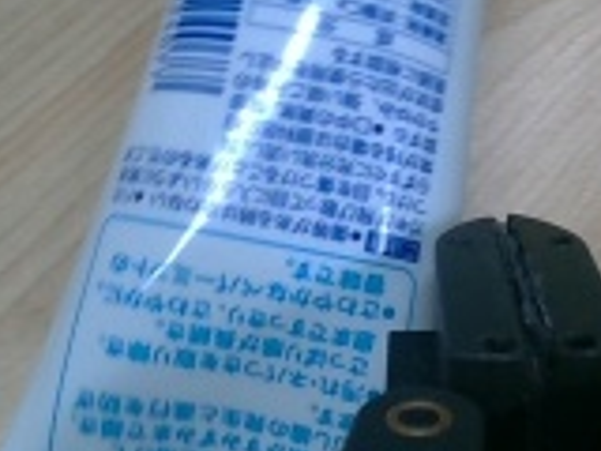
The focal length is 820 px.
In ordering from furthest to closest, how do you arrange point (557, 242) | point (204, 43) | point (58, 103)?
point (58, 103) → point (204, 43) → point (557, 242)

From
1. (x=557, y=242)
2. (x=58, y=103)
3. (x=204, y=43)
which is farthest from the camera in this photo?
(x=58, y=103)

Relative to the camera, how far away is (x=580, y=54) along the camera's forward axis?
0.13m

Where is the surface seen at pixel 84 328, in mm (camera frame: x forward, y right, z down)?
(111, -27, 14)

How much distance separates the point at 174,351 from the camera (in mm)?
107

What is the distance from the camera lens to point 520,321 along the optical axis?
0.262 feet

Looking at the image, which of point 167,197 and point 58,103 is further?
point 58,103

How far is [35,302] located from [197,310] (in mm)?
32

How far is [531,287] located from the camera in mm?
85

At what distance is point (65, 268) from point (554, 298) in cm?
7.6

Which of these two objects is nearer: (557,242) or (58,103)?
(557,242)

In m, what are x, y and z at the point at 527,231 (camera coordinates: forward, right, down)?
(0.095, 0.027, 0.001)

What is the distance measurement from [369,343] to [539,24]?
0.234 feet

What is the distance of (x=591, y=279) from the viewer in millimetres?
84

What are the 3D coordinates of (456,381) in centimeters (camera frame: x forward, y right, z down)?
(7.5, 1.5, 1.5)

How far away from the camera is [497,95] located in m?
0.13

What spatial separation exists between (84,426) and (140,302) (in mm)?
17

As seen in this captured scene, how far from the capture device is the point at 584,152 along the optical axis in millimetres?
128

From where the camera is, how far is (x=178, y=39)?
117mm

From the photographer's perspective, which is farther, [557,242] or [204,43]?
[204,43]

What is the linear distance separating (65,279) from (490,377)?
0.242ft

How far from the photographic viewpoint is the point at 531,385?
0.07m
